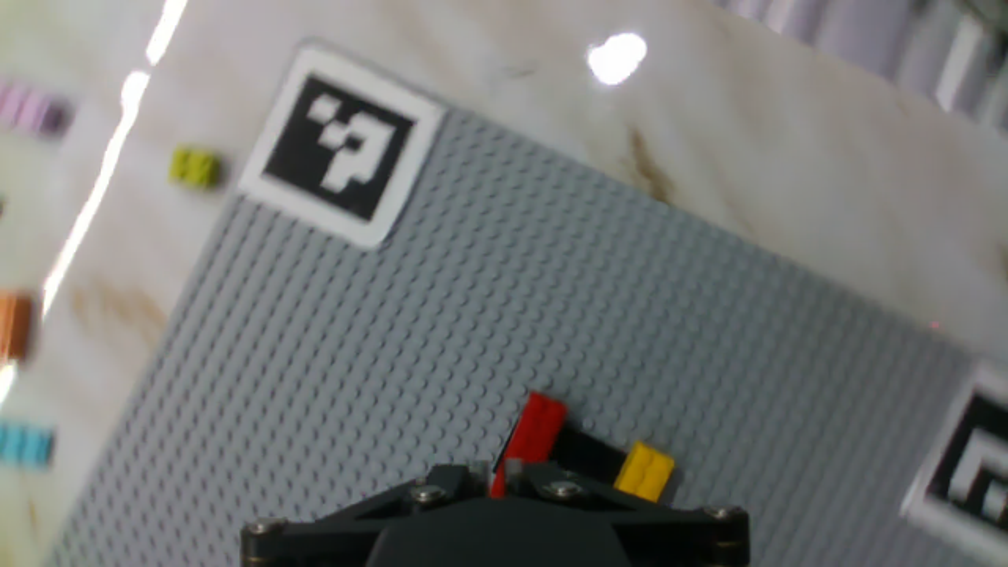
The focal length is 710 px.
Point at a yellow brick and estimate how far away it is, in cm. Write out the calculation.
Location: (649, 466)
Opposite edges: (624, 463), (665, 483)
Apparent size = √((665 - 624)² + (483 - 463)²) = 46 px
Real size ≈ 1.8 cm
Distance from the camera = focal length × real size / apparent size = 710 × 1.8 / 46 = 27.8 cm
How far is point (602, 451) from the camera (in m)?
0.300
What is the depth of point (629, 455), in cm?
29.9
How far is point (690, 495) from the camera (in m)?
0.304
